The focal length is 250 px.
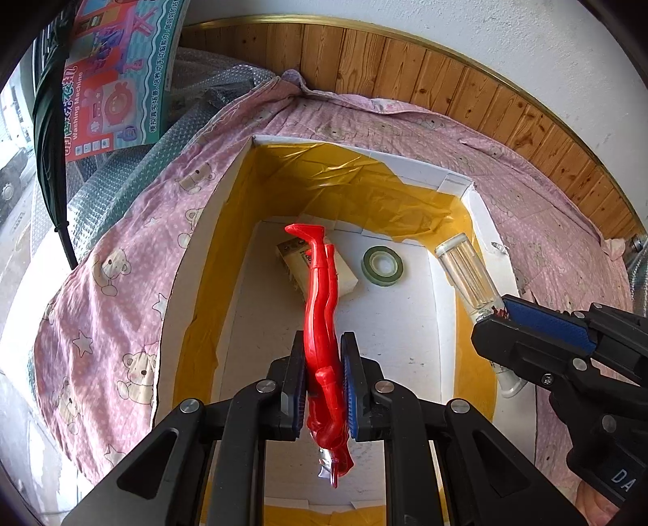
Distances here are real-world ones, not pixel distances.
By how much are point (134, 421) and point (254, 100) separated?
21.10 inches

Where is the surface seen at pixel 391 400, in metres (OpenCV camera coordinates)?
(0.022, 0.041, 0.072)

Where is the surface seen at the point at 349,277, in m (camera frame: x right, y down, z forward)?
(0.025, 0.003, 0.246)

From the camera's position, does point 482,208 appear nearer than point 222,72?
Yes

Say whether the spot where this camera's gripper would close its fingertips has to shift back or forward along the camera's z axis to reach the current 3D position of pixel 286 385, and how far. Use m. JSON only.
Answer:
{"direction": "back", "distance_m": 0.050}

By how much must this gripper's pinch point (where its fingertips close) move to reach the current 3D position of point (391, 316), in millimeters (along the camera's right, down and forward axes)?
(72, 11, 126)

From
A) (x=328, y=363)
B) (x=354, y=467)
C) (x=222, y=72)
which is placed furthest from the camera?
(x=222, y=72)

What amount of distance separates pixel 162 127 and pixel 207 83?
0.13 m

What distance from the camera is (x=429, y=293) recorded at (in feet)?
0.91

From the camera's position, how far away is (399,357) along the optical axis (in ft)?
0.77

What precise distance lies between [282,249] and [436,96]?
53.0 cm

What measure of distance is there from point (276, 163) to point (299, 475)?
0.957 feet

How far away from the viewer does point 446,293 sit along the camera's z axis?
257 millimetres

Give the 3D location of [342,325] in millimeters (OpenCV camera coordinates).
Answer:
(18, 52, 245)

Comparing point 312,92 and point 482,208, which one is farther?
point 312,92

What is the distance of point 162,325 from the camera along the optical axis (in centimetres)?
10.5

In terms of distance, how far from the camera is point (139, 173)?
30.3 centimetres

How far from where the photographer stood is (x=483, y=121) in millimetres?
432

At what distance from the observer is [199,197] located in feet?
0.94

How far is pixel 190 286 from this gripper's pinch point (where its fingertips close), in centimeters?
8.8

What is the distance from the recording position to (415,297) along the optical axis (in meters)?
0.27

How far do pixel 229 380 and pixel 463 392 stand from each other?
0.22 m

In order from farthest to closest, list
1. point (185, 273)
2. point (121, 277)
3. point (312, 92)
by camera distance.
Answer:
point (312, 92)
point (121, 277)
point (185, 273)

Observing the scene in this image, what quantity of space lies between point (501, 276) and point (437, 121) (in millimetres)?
505

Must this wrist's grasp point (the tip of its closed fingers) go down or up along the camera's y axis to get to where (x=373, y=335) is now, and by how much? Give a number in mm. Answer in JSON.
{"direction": "down", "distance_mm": 27}

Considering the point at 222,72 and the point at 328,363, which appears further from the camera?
the point at 222,72

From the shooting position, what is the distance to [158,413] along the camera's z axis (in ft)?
0.29
